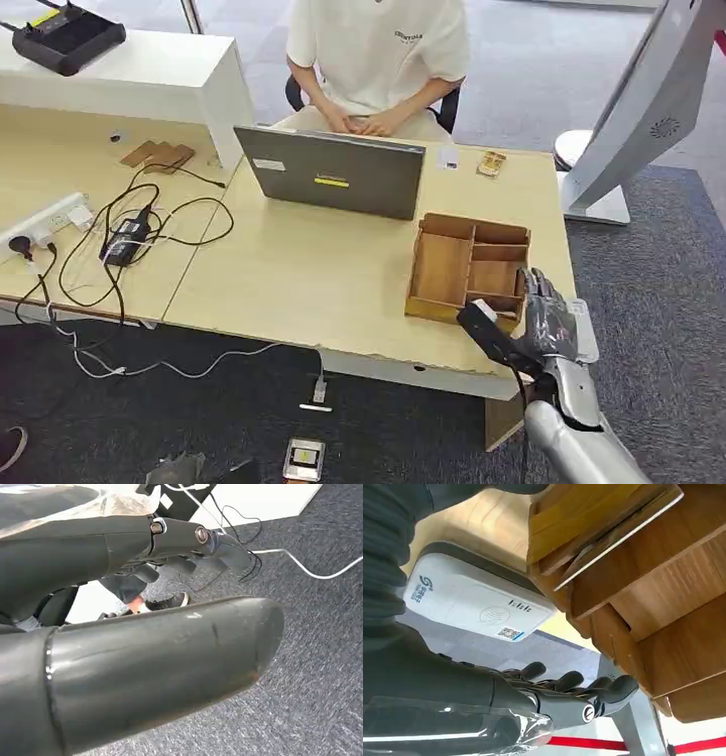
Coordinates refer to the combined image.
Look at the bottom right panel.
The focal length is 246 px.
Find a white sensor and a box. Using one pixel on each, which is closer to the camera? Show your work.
White sensor: pixel (478, 604), depth ≈ 22.0 cm
Box: pixel (693, 597), depth ≈ 18.1 cm
Compare the depths: 18.1 < 22.0
Closer to the camera: box
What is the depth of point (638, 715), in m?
1.257
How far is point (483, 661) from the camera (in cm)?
228.6
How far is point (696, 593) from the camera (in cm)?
17.9
